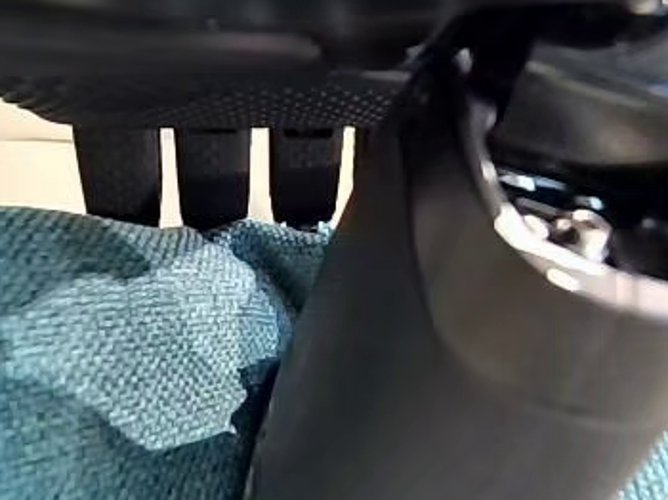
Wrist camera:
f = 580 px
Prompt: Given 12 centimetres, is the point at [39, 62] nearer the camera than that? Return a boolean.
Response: True

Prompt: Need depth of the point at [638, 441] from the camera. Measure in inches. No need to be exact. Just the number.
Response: 3

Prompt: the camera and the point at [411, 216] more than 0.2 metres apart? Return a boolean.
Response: False

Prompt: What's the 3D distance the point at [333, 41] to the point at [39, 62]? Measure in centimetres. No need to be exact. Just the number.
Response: 4

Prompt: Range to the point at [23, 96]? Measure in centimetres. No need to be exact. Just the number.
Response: 8

